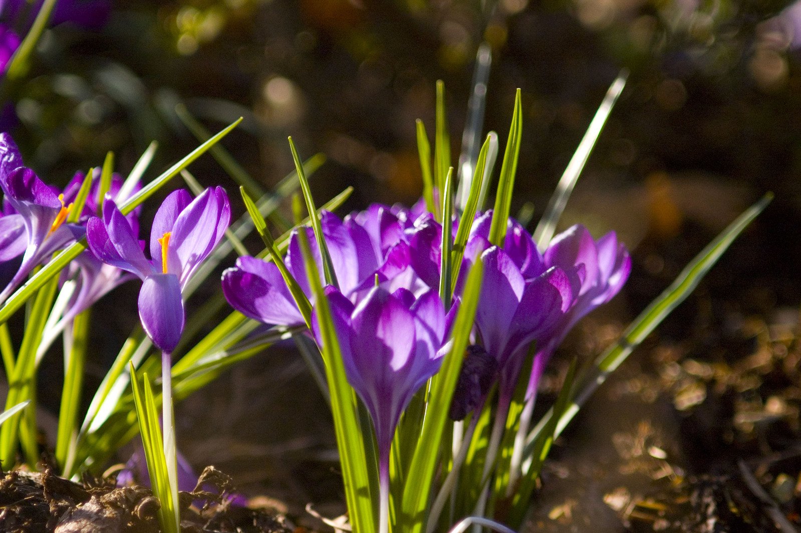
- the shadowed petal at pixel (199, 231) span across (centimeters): 1.5
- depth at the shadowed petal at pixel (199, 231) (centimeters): 26.9
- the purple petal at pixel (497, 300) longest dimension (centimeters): 3.5
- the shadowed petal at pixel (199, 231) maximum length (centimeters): 3.2
